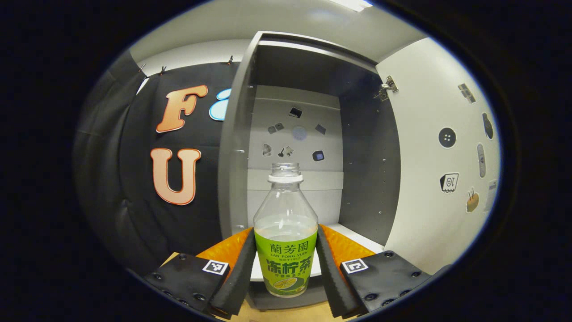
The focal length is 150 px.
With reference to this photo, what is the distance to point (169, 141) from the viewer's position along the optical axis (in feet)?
1.83

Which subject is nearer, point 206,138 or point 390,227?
point 390,227

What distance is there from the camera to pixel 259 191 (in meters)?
0.48

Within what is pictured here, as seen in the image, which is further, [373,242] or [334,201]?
[334,201]

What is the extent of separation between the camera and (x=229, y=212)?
0.17 metres

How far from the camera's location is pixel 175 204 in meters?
0.54

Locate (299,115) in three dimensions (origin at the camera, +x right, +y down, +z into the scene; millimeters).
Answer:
(57, -217, 541)

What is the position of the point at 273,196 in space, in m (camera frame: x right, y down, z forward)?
(-0.010, 0.033, 0.121)

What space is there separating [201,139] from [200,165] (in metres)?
0.14

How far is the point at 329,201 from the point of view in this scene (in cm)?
51.8

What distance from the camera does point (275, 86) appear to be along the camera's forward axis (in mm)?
530

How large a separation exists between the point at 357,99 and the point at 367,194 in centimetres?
38.8

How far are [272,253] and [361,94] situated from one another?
561mm

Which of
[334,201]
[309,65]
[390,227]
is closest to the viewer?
[390,227]

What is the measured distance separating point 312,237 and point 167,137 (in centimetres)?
82.1

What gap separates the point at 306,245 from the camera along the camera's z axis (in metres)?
0.10

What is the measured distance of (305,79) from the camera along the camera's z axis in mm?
451

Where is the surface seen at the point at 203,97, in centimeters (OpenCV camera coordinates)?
(-45.6, -41.3, 62.5)

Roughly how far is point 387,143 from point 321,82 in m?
0.35

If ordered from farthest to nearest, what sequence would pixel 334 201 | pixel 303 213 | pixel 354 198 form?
pixel 334 201 → pixel 354 198 → pixel 303 213

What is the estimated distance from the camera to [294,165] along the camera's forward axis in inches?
4.90

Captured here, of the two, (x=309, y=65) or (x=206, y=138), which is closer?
(x=309, y=65)

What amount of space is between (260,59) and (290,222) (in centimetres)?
44.8
